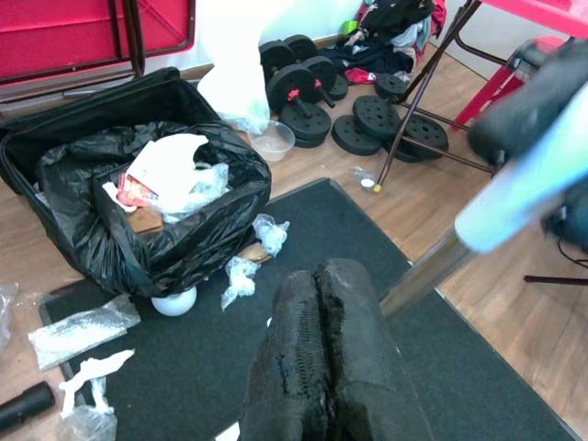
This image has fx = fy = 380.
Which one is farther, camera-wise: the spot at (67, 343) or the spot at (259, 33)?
The spot at (259, 33) is further.

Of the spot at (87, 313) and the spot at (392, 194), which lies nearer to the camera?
The spot at (87, 313) is closer to the camera.

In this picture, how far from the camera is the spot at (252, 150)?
Roughly 90 cm.

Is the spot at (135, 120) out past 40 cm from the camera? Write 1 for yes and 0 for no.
1

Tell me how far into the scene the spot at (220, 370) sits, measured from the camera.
About 76 cm.

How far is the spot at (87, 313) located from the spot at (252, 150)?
Estimated: 50 cm.

